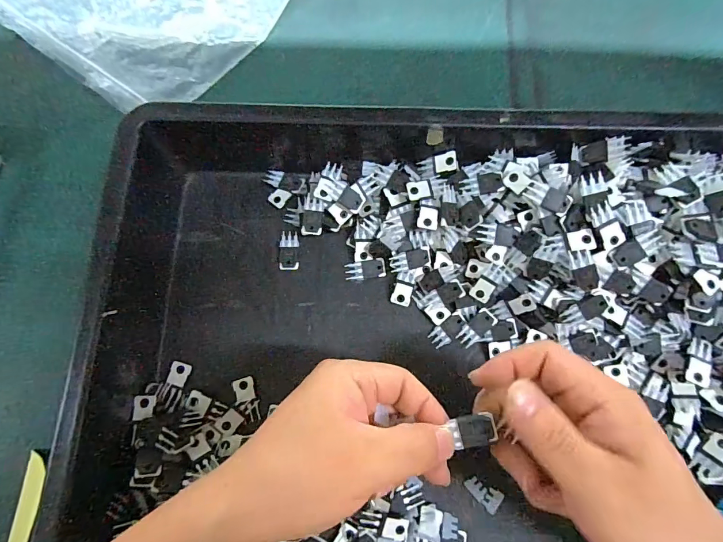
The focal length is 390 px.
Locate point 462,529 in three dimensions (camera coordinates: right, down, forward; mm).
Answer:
(72, 184, 278)

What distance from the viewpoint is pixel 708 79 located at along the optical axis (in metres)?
0.349

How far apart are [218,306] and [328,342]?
3.83 inches

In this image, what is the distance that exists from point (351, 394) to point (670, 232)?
254 millimetres

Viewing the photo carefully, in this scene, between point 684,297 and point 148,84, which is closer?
point 684,297

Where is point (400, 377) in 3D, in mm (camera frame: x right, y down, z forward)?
(22, 60, 222)

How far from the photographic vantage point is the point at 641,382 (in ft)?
0.963

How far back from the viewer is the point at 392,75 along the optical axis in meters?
0.393

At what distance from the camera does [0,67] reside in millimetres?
396

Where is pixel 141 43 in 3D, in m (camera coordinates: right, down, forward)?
(-0.223, -0.230, 0.395)

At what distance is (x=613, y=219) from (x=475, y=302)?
0.113 meters

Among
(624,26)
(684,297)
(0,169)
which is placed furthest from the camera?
(624,26)

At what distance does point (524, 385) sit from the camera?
0.191 meters

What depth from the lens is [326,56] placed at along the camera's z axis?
1.322 ft

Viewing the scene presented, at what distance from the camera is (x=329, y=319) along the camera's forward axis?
0.321 metres

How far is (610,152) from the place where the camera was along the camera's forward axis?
0.291 m

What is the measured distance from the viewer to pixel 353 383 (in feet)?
0.681

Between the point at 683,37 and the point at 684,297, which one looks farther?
the point at 683,37

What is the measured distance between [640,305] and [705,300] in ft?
0.120

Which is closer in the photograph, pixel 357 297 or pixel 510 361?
pixel 510 361

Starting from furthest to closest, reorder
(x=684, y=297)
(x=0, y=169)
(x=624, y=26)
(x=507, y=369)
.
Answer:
(x=624, y=26)
(x=0, y=169)
(x=684, y=297)
(x=507, y=369)

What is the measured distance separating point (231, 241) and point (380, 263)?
5.15 inches

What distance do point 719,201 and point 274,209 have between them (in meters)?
0.328
